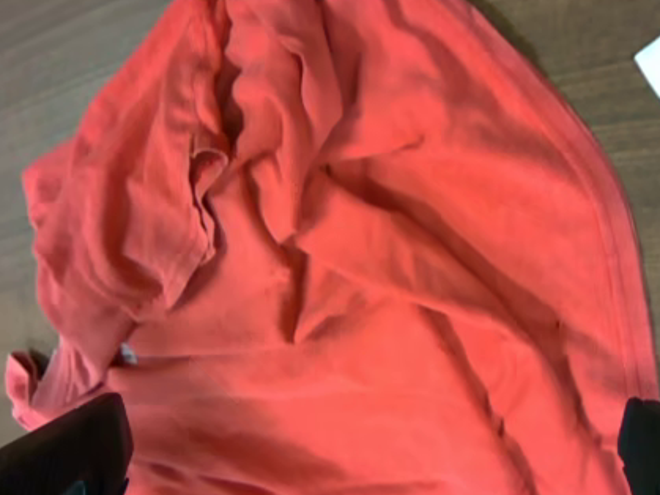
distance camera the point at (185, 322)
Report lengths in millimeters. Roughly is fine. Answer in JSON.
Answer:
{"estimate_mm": 384}
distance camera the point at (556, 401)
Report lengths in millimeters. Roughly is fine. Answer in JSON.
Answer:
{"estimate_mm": 264}
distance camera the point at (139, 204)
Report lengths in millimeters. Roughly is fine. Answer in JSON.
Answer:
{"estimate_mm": 346}
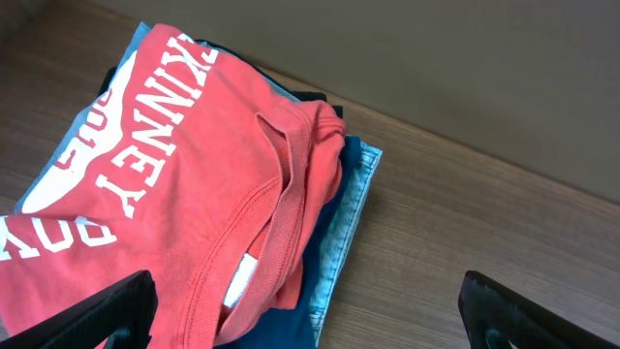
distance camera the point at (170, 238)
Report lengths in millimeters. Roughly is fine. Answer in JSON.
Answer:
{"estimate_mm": 202}
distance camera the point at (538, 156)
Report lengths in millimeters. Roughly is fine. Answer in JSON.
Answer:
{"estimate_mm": 394}
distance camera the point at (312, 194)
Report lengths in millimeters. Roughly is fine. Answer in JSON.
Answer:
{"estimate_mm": 214}
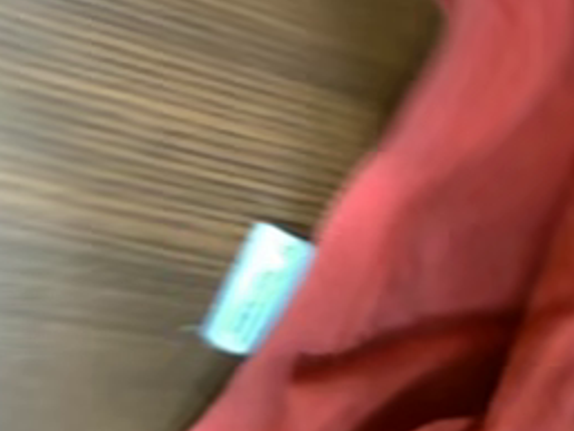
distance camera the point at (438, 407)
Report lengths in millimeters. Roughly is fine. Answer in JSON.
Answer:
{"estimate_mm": 193}
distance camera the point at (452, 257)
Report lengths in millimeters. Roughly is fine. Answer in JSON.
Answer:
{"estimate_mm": 178}
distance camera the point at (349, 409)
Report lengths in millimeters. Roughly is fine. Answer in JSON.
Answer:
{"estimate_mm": 185}
